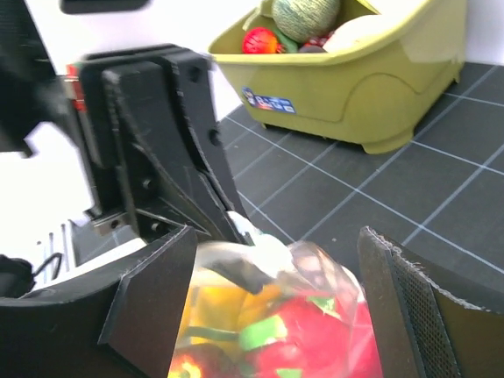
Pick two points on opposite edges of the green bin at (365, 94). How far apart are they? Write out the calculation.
True span ≈ 35.4 cm
Edges: (238, 94), (464, 62)
Apparent span = √((464 - 238)² + (94 - 62)²) = 228 px
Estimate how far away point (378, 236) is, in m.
0.132
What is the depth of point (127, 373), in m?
0.087
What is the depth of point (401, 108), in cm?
42.8
